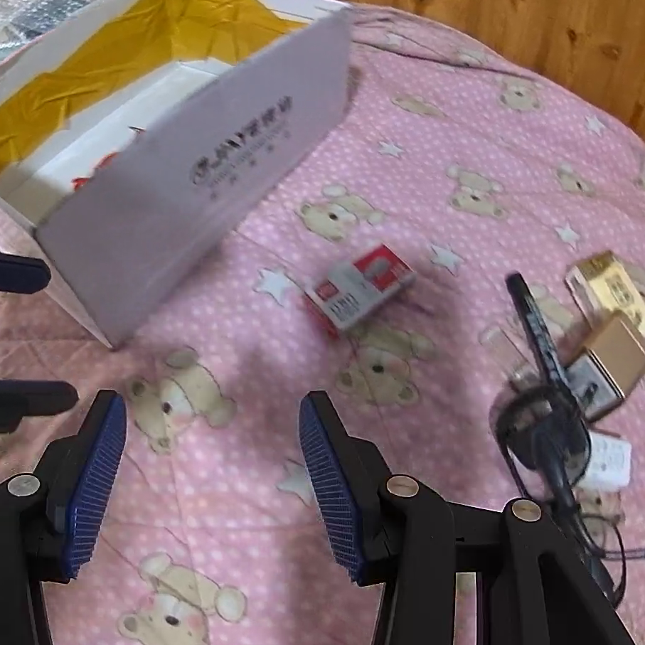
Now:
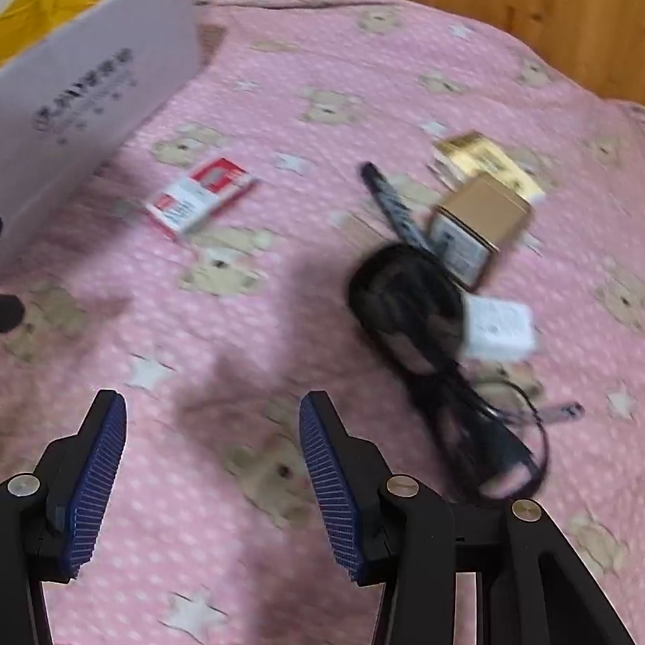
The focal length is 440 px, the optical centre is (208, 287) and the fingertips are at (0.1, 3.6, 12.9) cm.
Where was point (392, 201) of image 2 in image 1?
[537, 323]
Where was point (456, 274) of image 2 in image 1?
[579, 405]
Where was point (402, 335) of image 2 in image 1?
[539, 472]
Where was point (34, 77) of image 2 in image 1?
[199, 122]
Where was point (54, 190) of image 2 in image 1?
[195, 247]
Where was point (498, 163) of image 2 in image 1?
[626, 292]
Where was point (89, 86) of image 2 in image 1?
[249, 136]
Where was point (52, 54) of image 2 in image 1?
[221, 98]
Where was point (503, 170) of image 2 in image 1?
[629, 301]
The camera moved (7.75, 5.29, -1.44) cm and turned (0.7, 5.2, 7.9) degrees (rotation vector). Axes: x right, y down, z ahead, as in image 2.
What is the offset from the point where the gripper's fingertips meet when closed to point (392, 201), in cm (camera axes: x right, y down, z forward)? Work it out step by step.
In image 1: (537, 323)
Lens distortion: too large to triangulate
Depth by eye ≈ 25.7 cm
Right of the camera ≈ 11.7 cm
Down from the camera ≈ -5.5 cm
Offset = (right, down, depth) - fingertips = (11.7, -5.5, 25.7) - (0.1, 3.6, 12.9) = (11.6, -9.1, 12.8) cm
Between the fingers? no
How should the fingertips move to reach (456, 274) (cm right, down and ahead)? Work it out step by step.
In image 1: (579, 405)
Lens distortion: too large to triangulate
Depth by eye ≈ 22.9 cm
Right of the camera ≈ 14.6 cm
Down from the camera ≈ -0.8 cm
Offset = (right, down, depth) - fingertips = (14.6, -0.8, 22.9) - (0.1, 3.6, 12.9) = (14.5, -4.4, 10.0) cm
Between the fingers? no
